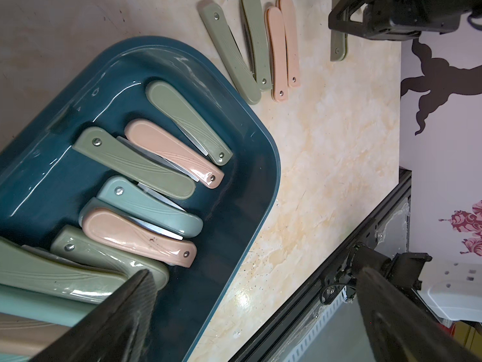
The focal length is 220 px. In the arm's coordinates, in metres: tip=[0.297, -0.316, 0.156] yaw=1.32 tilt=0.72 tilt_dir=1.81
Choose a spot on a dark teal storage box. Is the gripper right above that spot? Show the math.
Dark teal storage box: pixel (28, 195)
Spot straight below the gripper: (165, 204)
Gap right in the picture ≈ -0.088 m
Gap up in the picture ≈ 0.021 m
Picture right, in the arm's axes = (cos(yaw), sin(yaw)) = (cos(1.32), sin(1.32)) = (0.248, 0.969)
Picture up, in the arm's axes = (-sin(yaw), cos(yaw)) = (-0.969, 0.248)
Move = gap right × picture right + gap up × picture up = -0.088 × (0.248, 0.969) + 0.021 × (-0.969, 0.248) = (-0.042, -0.080) m
Goal = tip + move = (0.297, -0.316) + (-0.042, -0.080) = (0.255, -0.396) m
Length of the move = √((-0.042)² + (-0.080)²) = 0.090 m
Lined up (within 0.02 m)? 0.090 ≥ 0.02, so no
